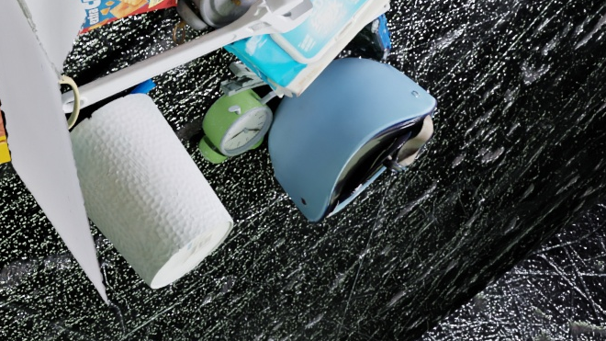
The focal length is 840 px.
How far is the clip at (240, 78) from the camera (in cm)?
100.4
